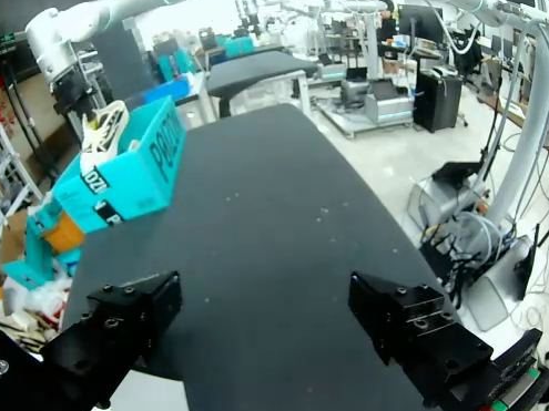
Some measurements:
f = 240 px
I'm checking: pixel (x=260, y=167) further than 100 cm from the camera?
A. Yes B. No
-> B.
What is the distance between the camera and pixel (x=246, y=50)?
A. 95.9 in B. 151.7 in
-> A.
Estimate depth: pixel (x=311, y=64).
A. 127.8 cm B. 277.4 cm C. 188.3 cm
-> A.
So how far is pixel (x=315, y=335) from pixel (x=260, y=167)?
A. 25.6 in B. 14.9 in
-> B.
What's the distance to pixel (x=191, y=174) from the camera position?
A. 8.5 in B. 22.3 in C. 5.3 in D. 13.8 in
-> B.
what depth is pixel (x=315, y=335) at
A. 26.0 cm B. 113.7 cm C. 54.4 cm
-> A.
